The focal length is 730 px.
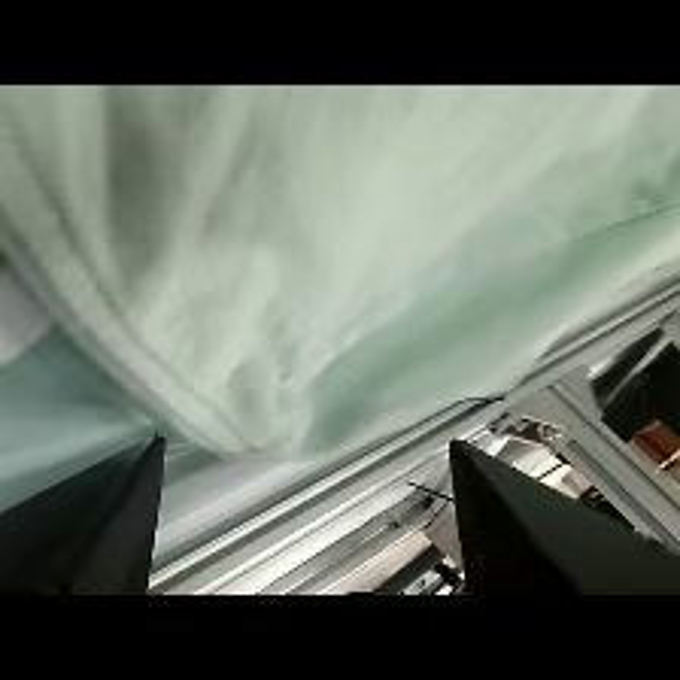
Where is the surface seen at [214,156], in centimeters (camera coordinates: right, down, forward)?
(-1.8, -3.4, 12.8)

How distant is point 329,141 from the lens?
14.4 centimetres

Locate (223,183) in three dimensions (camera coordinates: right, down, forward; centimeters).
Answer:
(-1.7, -3.1, 13.4)

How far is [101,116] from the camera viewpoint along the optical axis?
108mm

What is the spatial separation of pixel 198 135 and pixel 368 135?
0.043 metres

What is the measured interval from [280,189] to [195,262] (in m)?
0.022

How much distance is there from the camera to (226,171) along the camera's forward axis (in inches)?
5.22

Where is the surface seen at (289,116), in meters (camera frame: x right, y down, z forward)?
(-0.005, -0.043, 0.132)

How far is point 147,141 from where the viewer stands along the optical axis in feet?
0.381

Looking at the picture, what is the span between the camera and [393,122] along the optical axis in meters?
0.153

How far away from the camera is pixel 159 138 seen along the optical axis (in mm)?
117

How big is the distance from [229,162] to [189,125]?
0.014 m

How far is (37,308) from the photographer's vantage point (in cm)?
12.9

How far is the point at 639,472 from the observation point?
0.355 metres

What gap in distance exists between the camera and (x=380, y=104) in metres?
0.146
